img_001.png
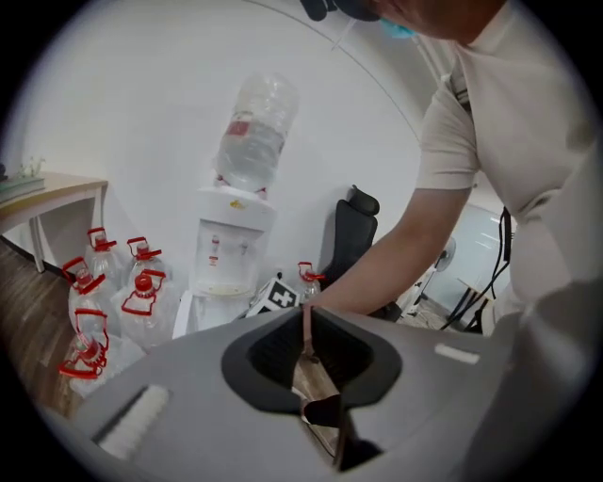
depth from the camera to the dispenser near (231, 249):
51.1 centimeters.
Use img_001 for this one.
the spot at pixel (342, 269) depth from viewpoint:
101.5 centimeters.
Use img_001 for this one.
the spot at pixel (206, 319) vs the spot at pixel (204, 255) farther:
The spot at pixel (206, 319).
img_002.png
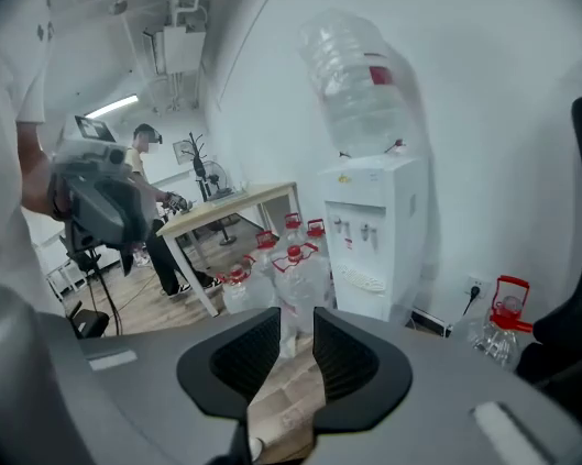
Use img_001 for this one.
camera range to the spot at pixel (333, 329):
8.0 centimeters.
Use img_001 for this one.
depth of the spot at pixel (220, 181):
49.0 centimeters.
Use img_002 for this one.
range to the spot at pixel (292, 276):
74.2 centimeters.
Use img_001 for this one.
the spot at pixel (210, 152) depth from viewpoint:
54.8 centimeters.
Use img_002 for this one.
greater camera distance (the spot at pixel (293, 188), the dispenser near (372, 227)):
The spot at pixel (293, 188).
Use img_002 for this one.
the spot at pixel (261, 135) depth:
132.6 centimeters.
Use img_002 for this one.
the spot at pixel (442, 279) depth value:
53.9 centimeters.
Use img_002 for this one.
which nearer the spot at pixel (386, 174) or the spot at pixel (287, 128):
The spot at pixel (386, 174).
